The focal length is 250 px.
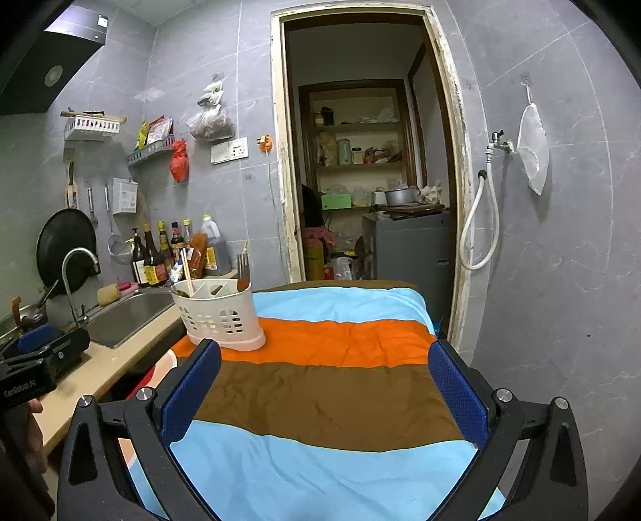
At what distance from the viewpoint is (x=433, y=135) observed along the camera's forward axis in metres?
1.429

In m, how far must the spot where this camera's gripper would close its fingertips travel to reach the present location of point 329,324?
0.404

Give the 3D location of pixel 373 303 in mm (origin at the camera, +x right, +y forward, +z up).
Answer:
(124, 585, -80)

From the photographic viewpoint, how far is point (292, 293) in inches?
26.24

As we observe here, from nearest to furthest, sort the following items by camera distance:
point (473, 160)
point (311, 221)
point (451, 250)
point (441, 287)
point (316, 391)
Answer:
point (316, 391), point (473, 160), point (451, 250), point (441, 287), point (311, 221)

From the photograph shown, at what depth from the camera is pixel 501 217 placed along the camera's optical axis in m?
0.745

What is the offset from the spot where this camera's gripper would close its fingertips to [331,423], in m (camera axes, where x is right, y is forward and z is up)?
(0.010, 0.138, -0.155)

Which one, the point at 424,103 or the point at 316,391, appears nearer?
the point at 316,391

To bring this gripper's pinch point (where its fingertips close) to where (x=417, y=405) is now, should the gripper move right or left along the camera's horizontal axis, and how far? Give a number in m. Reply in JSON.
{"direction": "right", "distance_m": 0.125}

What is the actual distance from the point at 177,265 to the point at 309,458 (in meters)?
0.939

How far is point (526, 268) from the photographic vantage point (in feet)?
1.999

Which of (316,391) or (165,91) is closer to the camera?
(316,391)

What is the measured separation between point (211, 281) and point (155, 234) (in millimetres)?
855

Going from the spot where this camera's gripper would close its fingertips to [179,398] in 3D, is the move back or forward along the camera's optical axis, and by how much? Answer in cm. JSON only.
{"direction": "back", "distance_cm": 6.1}

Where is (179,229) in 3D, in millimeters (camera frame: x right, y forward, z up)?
(-672, 1010, 192)

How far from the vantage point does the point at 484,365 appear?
2.892 feet

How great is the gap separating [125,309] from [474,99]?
1658 mm

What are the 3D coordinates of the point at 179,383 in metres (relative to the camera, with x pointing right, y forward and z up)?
(-0.052, 0.072, -0.041)

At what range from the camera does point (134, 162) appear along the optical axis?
0.827 metres

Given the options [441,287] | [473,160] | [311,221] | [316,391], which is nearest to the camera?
[316,391]

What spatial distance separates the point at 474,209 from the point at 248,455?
915mm

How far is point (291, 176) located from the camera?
36.44 inches

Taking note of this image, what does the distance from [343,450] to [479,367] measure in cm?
104.9

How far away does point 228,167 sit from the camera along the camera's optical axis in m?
0.909

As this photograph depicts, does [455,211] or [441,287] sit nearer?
[455,211]

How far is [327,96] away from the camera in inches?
74.40

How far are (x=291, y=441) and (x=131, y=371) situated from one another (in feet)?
1.377
